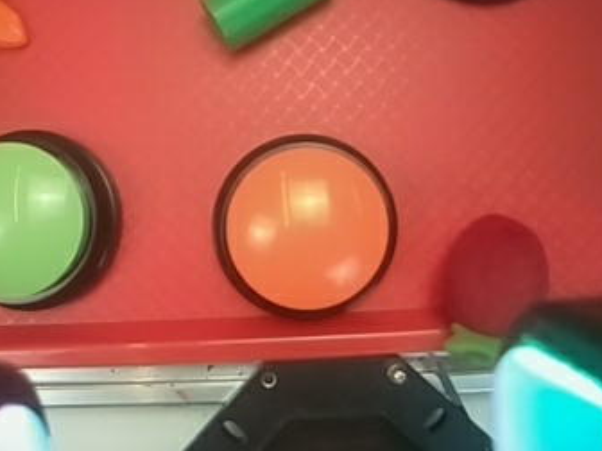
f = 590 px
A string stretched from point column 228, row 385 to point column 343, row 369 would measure 6cm.
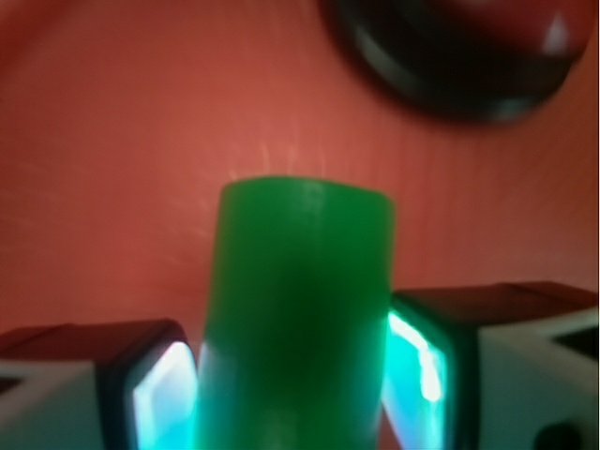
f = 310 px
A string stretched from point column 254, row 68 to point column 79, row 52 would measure 6cm.
